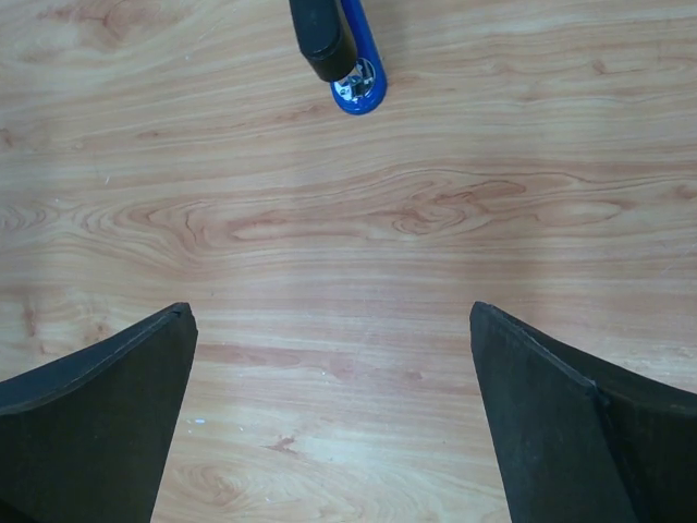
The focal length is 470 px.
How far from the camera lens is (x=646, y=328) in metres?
0.259

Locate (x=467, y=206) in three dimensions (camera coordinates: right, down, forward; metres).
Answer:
(0.074, -0.034, 0.292)

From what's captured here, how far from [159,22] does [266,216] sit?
0.194 m

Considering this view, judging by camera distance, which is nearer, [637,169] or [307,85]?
[637,169]

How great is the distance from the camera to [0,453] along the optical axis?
6.2 centimetres

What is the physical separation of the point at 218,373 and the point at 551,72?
305mm

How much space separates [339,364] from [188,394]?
0.132 metres

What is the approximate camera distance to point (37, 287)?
16.78 inches

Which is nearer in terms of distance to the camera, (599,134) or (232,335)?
(599,134)

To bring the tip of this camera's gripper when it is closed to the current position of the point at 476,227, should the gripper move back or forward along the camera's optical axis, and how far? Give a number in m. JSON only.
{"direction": "forward", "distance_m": 0.141}

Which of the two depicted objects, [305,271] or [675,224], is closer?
[675,224]

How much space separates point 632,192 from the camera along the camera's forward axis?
26.1 cm

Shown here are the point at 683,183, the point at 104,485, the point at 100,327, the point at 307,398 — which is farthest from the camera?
the point at 100,327

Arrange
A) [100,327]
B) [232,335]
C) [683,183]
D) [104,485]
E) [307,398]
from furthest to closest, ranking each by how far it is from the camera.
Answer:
[100,327]
[232,335]
[307,398]
[683,183]
[104,485]

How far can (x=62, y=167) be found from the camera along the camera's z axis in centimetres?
41.6

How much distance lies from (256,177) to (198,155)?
0.057m

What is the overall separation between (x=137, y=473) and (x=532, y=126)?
0.267 meters

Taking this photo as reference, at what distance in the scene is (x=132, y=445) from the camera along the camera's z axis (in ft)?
0.336

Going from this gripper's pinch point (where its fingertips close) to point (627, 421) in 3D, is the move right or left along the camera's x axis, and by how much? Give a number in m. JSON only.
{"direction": "right", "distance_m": 0.053}

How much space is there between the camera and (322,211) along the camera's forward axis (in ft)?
1.069

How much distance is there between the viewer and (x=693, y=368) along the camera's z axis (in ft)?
0.826

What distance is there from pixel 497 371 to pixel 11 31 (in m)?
0.550

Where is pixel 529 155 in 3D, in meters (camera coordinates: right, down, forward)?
(0.107, -0.063, 0.280)

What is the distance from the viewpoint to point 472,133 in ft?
0.956

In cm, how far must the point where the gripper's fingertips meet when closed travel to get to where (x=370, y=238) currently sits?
17.0

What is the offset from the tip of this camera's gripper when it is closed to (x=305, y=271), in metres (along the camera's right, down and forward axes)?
(-0.019, -0.010, 0.181)

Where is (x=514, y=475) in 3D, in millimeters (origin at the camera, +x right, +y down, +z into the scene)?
(40, 52, 114)
